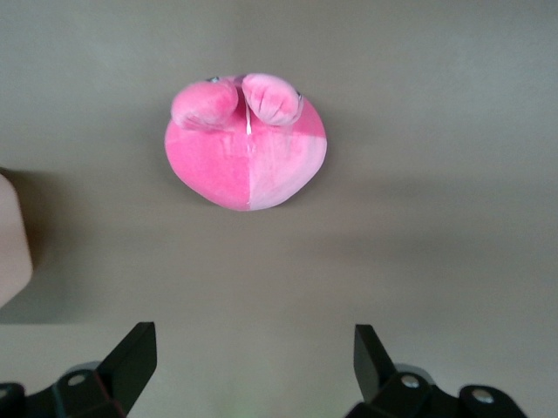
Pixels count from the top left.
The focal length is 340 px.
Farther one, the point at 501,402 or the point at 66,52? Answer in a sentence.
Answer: The point at 66,52 sits farther back.
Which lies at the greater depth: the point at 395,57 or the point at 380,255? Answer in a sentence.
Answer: That's the point at 380,255.
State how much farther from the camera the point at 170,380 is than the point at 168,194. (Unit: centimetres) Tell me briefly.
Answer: Just about 10.1 cm.
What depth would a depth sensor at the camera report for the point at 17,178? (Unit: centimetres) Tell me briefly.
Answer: Roughly 47.5 cm from the viewpoint.
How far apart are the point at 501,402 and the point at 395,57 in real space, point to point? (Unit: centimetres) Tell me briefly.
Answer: roughly 43.5 cm
